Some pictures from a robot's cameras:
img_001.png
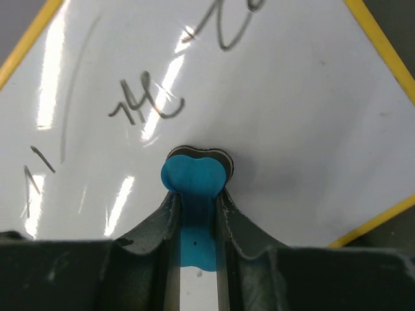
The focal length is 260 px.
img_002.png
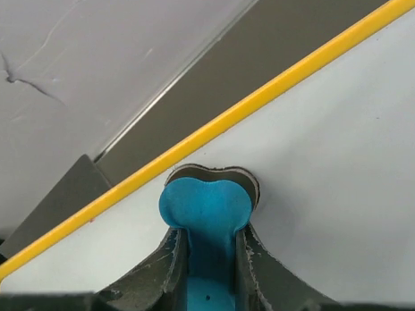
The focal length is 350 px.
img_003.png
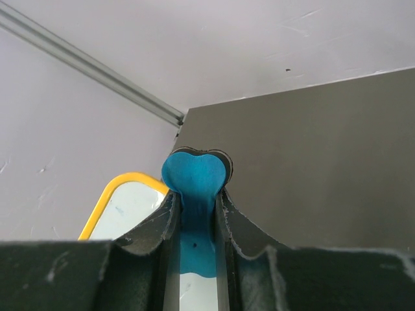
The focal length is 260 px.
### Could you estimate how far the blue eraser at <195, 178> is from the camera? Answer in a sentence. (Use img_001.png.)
Measured from the camera, the blue eraser at <195, 178> is 125 millimetres away.

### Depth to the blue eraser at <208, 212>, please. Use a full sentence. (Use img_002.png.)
The camera's distance to the blue eraser at <208, 212> comes out to 125 millimetres.

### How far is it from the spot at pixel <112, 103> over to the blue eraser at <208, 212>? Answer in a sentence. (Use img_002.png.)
Measured in 3D, the distance from the spot at pixel <112, 103> to the blue eraser at <208, 212> is 429 millimetres.

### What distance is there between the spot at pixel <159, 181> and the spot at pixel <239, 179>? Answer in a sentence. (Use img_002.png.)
Measured point to point, the spot at pixel <159, 181> and the spot at pixel <239, 179> are 45 millimetres apart.

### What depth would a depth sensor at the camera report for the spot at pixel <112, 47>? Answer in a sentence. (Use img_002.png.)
The z-distance from the camera to the spot at pixel <112, 47> is 470 millimetres.

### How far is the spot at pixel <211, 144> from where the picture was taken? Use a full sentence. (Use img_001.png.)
The camera's distance to the spot at pixel <211, 144> comes out to 149 millimetres.

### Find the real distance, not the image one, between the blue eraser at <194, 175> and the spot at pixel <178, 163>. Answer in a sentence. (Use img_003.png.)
Measured in 3D, the distance from the blue eraser at <194, 175> to the spot at pixel <178, 163> is 10 millimetres.

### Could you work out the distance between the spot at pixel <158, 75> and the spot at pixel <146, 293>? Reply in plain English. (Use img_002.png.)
Straight-line distance, the spot at pixel <158, 75> to the spot at pixel <146, 293>: 467 millimetres.

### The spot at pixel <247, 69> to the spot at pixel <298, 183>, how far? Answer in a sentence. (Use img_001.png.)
The distance from the spot at pixel <247, 69> to the spot at pixel <298, 183> is 75 millimetres.

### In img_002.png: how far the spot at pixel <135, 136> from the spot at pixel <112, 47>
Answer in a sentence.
The distance separating the spot at pixel <135, 136> and the spot at pixel <112, 47> is roughly 122 millimetres.

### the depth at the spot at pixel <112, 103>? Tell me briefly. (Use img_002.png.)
The spot at pixel <112, 103> sits 520 millimetres from the camera.

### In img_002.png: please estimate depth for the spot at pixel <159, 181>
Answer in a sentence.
The spot at pixel <159, 181> is at a depth of 160 millimetres.

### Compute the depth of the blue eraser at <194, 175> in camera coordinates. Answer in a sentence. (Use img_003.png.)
The estimated depth of the blue eraser at <194, 175> from the camera is 125 millimetres.

